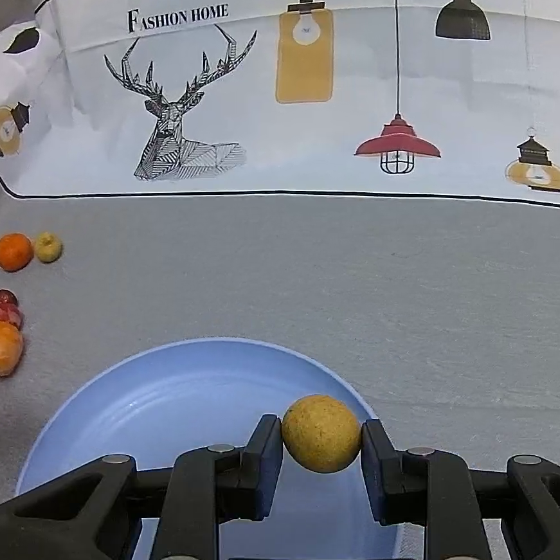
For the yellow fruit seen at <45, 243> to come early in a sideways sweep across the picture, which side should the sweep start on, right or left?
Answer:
Left.
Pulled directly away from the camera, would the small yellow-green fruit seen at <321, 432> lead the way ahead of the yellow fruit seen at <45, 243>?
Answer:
No.
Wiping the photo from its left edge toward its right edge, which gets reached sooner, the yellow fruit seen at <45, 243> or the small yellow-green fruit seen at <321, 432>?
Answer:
The yellow fruit.
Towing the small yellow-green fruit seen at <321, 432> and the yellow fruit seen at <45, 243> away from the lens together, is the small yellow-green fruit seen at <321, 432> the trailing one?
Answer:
Yes.
